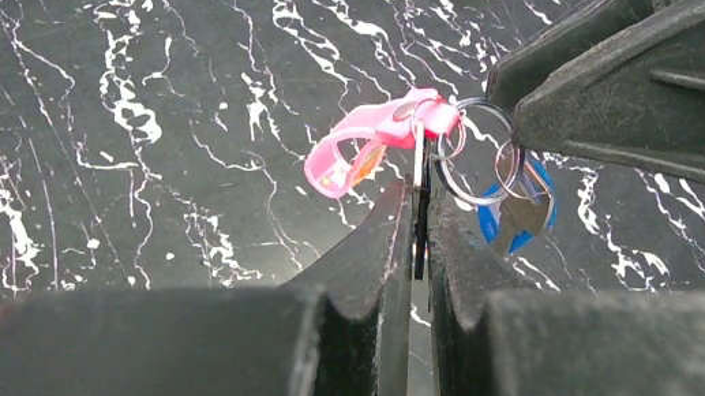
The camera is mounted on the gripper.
(1) How far must I push the gripper forward so the fingertips line up with the pink strap? No need to be exact.
Solution: Approx. 2 centimetres.
(2) Give the lateral move that would center the gripper on the pink strap. No need to be exact.
Solution: Left: 1 centimetre.
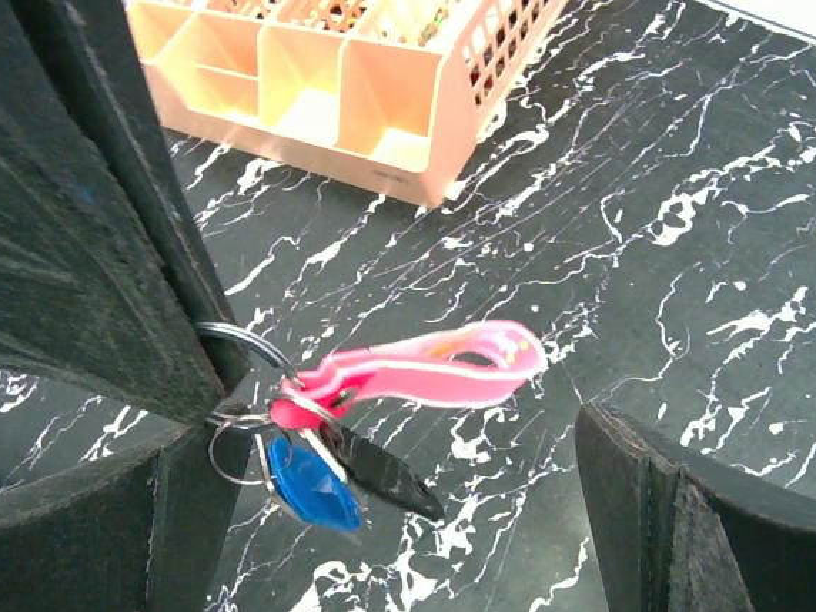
(3) Give the lateral move that would center the gripper on the blue tag. No need to be exact.
Solution: Left: 2 centimetres.
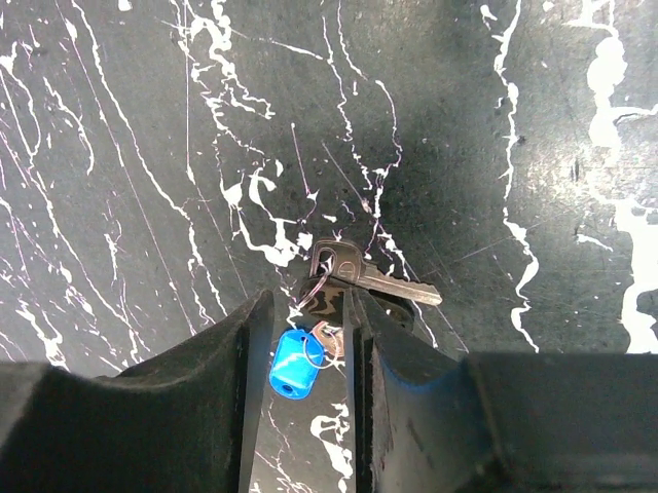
(4) Give the lateral move that would center the gripper on the blue key @ 293,374. No need to be exact.
Solution: Left: 1 centimetre.
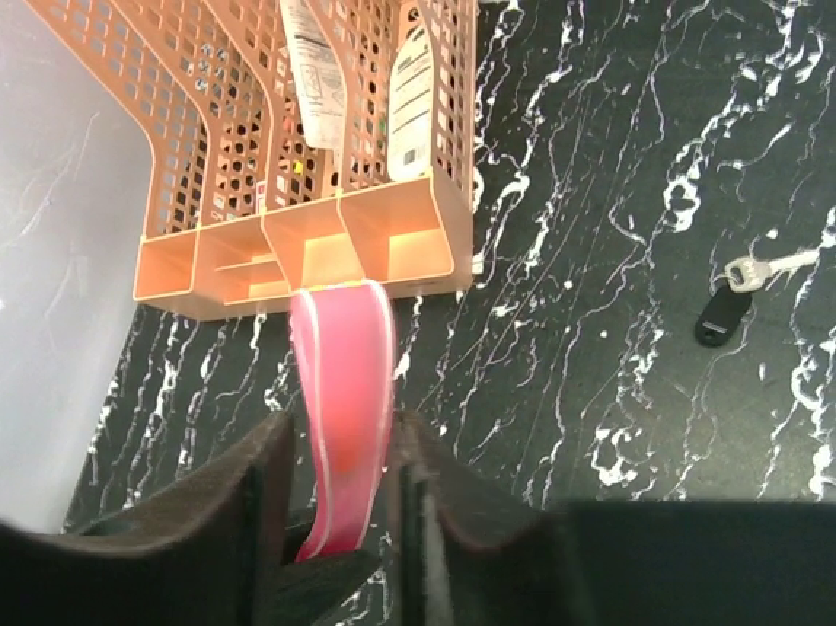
(5) Give the lateral move that would center the gripper on the organizer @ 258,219. No need to be exact.
Solution: Left: 9 centimetres.
